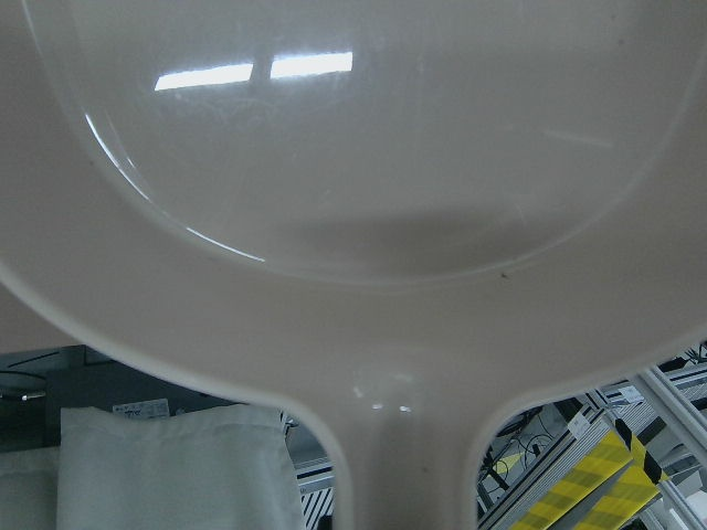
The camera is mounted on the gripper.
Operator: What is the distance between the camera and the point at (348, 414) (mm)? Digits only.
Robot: 126
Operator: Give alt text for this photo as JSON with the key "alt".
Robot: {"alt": "Close-up of a glossy pale object with a broad rounded body narrowing to a neck, with pale cloth, metal framing and yellow material behind it"}
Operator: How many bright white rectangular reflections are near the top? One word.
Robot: Two
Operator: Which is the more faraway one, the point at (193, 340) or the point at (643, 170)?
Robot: point at (643, 170)
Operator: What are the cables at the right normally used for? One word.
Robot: Wiring
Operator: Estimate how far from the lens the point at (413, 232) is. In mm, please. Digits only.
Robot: 176
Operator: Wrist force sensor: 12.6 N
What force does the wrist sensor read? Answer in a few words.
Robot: 12.6 N
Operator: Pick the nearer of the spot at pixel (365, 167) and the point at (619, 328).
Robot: point at (619, 328)
